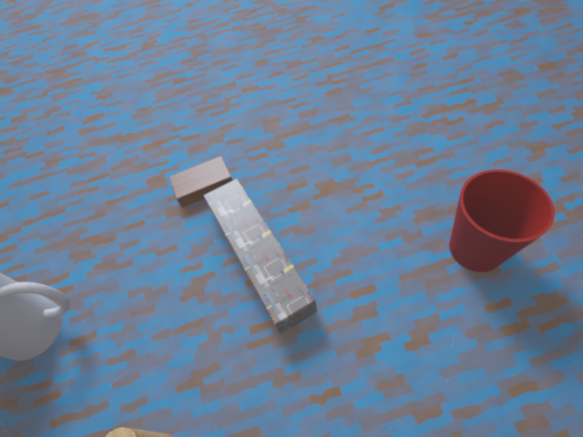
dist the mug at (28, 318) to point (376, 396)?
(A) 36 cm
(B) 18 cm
A
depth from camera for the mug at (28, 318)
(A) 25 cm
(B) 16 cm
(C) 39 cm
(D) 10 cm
C
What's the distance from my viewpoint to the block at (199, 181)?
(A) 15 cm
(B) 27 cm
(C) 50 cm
C
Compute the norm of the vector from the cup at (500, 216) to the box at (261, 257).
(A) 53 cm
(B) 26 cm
B
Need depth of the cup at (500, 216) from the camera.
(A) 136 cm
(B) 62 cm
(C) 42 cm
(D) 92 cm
C
